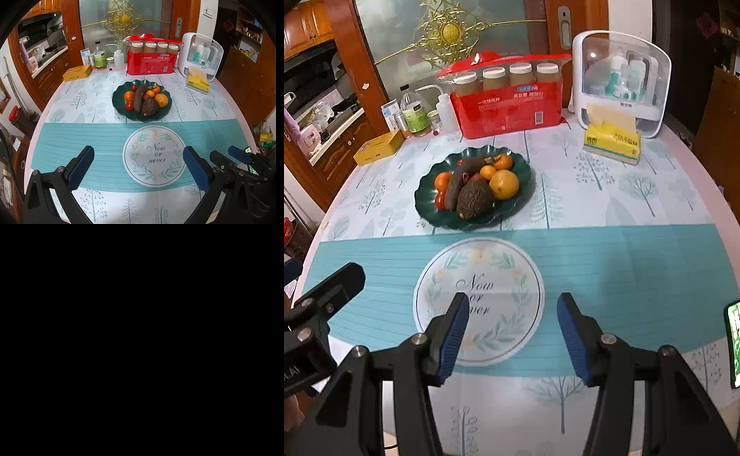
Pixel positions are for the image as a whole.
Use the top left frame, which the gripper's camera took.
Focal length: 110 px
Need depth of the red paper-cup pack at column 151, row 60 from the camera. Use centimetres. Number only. 49.7
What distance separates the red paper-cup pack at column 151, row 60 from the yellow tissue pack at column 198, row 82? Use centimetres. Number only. 27.4
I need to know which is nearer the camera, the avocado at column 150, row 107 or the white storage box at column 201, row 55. avocado
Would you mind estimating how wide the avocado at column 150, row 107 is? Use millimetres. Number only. 62
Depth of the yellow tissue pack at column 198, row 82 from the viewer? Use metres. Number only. 0.473
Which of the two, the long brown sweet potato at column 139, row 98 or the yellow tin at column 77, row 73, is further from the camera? yellow tin
